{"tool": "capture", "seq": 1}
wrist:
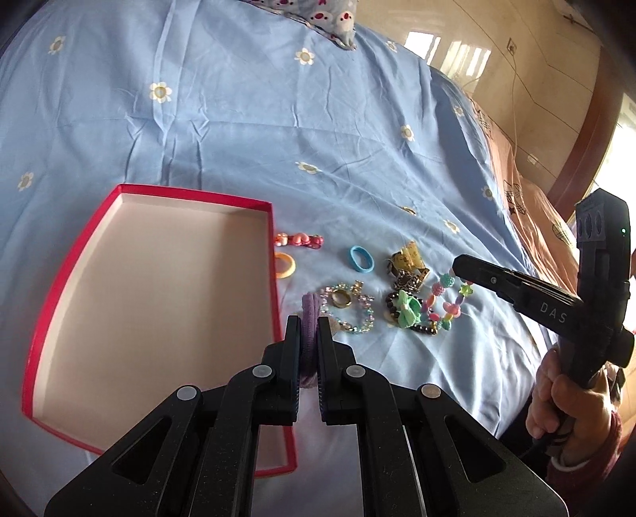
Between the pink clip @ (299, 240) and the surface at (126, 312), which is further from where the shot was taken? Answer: the pink clip @ (299, 240)
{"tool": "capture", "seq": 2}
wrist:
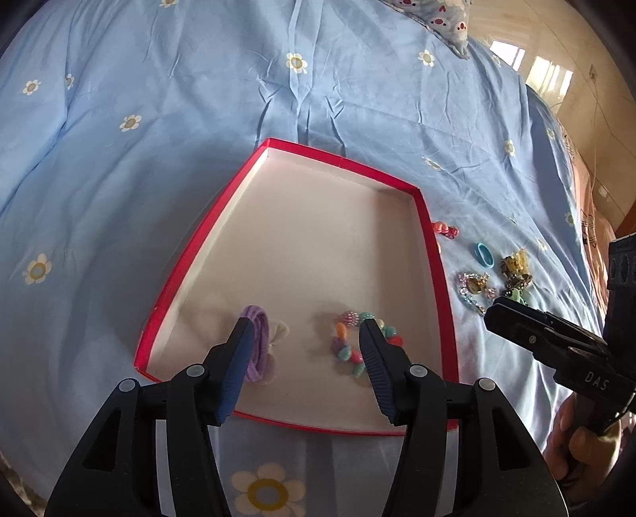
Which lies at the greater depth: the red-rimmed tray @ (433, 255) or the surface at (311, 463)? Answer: the red-rimmed tray @ (433, 255)
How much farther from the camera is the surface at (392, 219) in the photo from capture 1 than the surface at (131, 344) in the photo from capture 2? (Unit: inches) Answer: 10.3 inches
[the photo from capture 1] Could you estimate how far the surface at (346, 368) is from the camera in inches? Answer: about 3.2 inches
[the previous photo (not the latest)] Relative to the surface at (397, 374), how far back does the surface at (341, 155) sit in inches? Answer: about 11.3 inches
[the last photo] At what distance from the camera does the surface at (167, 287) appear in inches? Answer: about 5.3 inches
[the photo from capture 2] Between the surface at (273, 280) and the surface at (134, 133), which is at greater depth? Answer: the surface at (134, 133)
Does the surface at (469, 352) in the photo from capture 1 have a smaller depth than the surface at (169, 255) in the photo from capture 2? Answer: no
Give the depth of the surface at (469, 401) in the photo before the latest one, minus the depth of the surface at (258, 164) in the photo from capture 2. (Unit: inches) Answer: -3.9 inches
